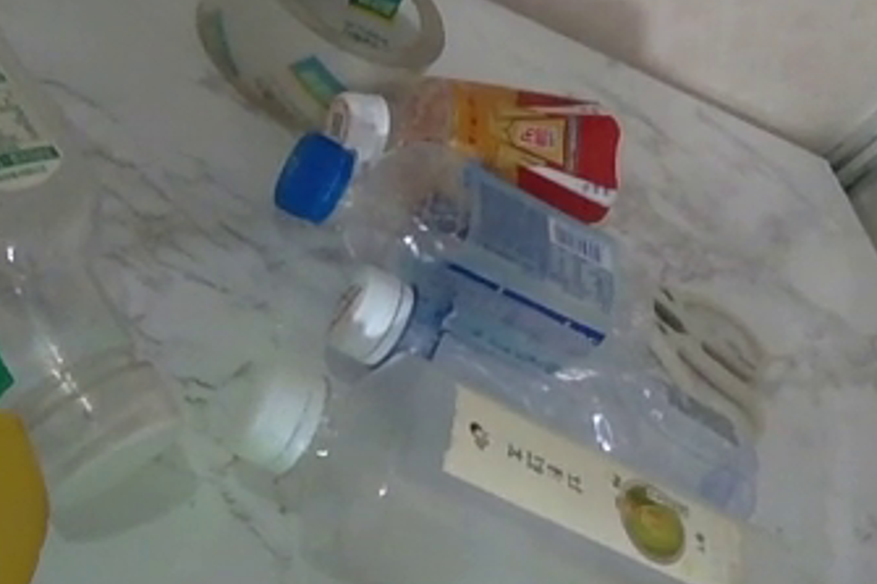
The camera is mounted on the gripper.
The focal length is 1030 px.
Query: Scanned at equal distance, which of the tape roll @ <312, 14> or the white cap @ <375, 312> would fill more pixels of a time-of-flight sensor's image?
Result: The tape roll
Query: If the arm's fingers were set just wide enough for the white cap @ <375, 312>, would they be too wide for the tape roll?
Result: No
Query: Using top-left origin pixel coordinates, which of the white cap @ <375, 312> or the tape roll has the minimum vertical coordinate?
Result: The tape roll
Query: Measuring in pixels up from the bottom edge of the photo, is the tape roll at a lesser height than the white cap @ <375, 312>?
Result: No
